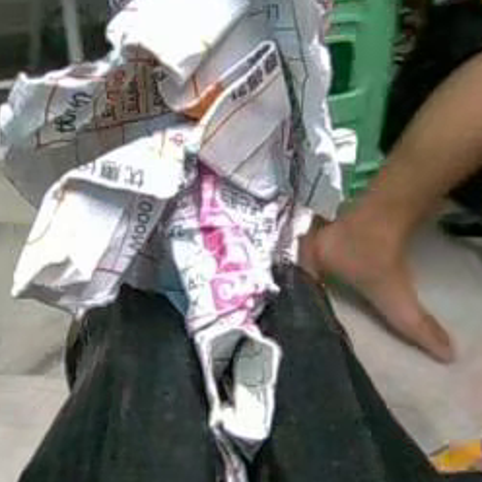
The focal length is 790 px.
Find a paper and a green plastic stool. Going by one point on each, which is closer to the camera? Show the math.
Paper: at (179, 156), depth ≈ 7.9 cm
Green plastic stool: at (360, 0), depth ≈ 96.5 cm
Comparison: 7.9 < 96.5
Closer: paper
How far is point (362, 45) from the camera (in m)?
1.000
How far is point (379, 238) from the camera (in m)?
1.037
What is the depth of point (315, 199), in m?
0.089
